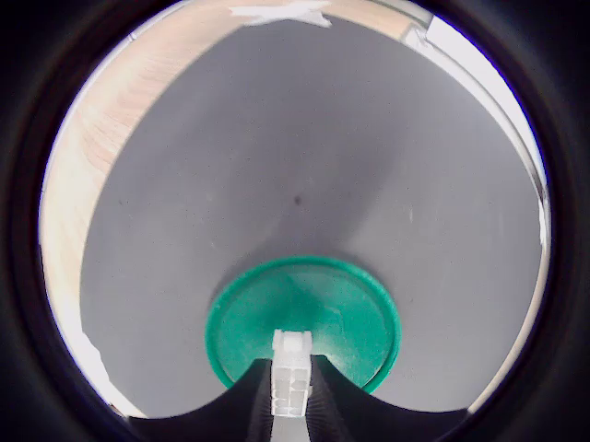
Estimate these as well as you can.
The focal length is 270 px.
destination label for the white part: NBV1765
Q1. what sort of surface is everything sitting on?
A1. it's a plain, flat grey surface with some light wood showing at the edge.

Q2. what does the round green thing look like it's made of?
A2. probably plastic

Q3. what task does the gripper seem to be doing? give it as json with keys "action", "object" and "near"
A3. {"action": "holding, maybe to pick up or place", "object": "small white blocky part", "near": "round green dish or lid"}

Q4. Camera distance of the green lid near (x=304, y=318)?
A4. 10.3 cm

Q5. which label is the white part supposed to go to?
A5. NBV1765

